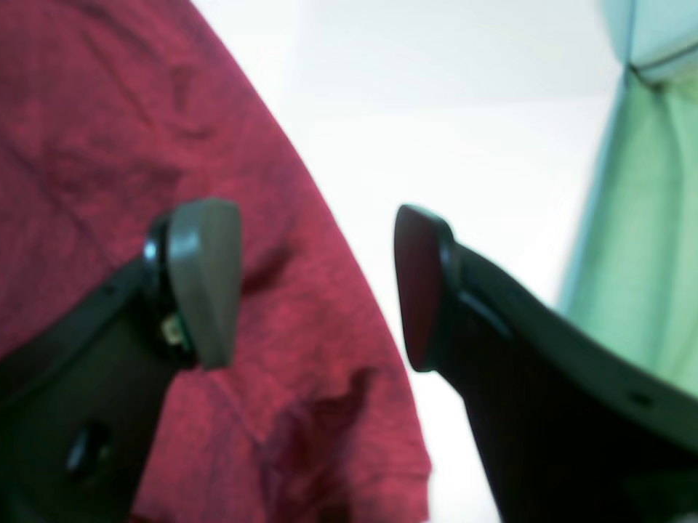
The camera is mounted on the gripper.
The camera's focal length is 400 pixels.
Q1. Using depth, how far is the pale green cloth @ x=686, y=255 from the shirt @ x=32, y=182?
A1. Approx. 12.3 in.

Q2. The pale green cloth @ x=686, y=255 closer than point x=8, y=258?
A2. Nope.

Q3. The shirt @ x=32, y=182 or point x=486, y=94: which one is nearer the camera?
A3. The shirt @ x=32, y=182.

Q4. Tell me how far into the scene point x=4, y=249 sits, measured from the camera.
A4. Approx. 5.5 in.

